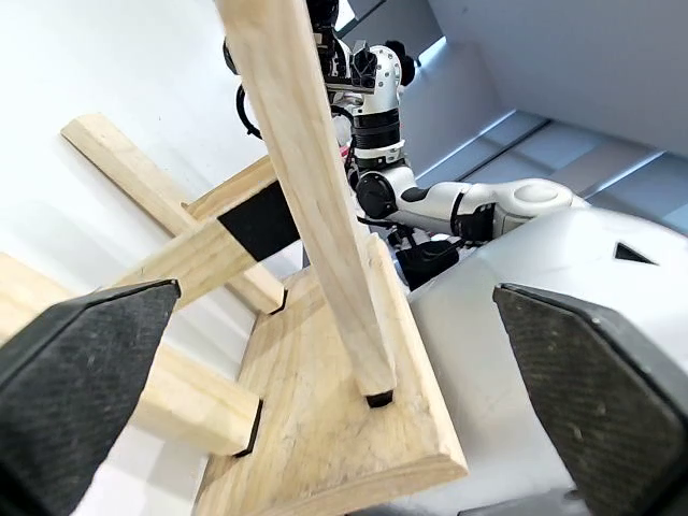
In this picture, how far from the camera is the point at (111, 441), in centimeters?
7.1 centimeters
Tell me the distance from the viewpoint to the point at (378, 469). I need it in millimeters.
138 millimeters
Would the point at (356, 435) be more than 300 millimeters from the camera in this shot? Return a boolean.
false
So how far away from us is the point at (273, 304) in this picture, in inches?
13.2 inches
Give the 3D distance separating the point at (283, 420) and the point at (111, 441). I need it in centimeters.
14.1 centimeters
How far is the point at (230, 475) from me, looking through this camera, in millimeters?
191 millimeters
